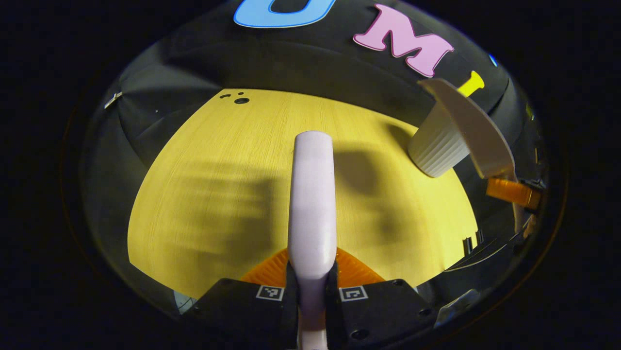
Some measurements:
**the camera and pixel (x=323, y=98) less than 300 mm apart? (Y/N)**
N

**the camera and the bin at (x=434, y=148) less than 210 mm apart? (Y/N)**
N

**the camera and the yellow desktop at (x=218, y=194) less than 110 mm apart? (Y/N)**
N

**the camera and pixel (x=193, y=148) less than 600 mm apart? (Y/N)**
Y

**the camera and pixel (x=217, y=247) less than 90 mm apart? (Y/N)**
N

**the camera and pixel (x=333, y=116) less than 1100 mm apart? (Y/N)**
Y

